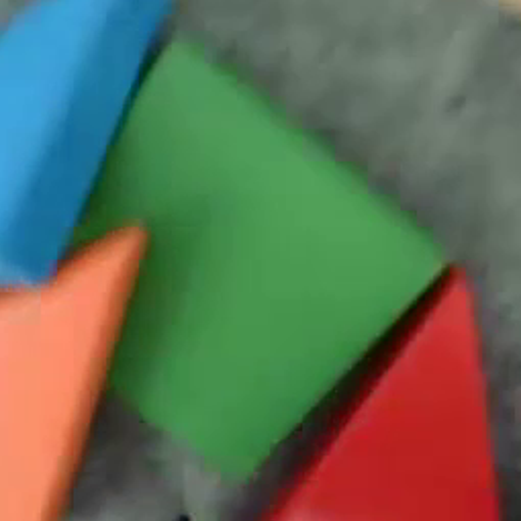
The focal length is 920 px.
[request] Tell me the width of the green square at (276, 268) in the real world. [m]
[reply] 0.033 metres.
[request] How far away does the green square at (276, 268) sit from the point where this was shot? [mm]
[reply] 99 millimetres.
